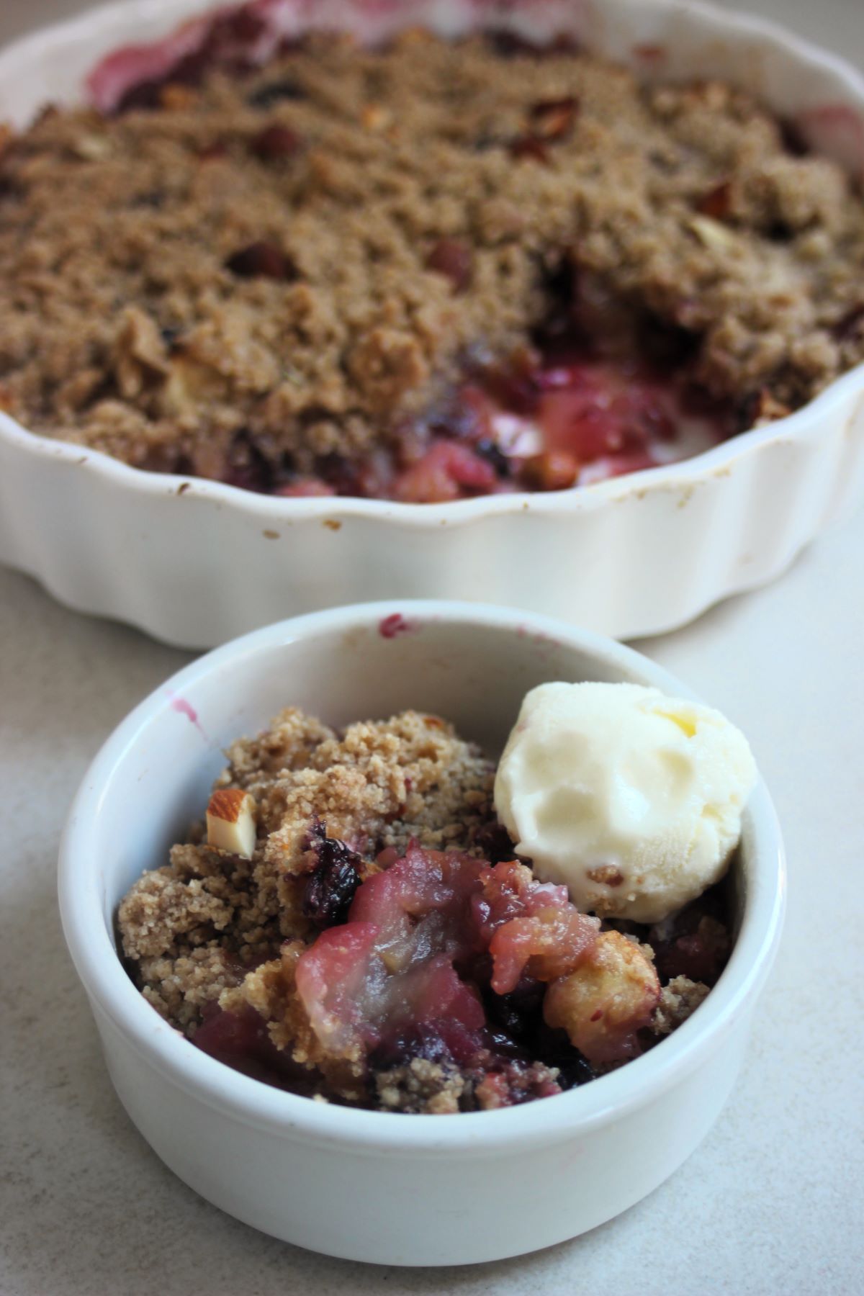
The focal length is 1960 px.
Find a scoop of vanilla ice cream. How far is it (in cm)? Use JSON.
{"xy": [625, 795], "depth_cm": 29.3}
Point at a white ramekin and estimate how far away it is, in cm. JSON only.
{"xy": [345, 1146], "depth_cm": 26.1}
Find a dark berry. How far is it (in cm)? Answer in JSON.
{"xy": [329, 879], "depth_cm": 29.0}
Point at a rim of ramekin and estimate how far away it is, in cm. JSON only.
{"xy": [369, 1122], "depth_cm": 26.1}
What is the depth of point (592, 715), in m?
0.303
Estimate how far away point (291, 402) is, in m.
0.379
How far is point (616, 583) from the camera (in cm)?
37.3
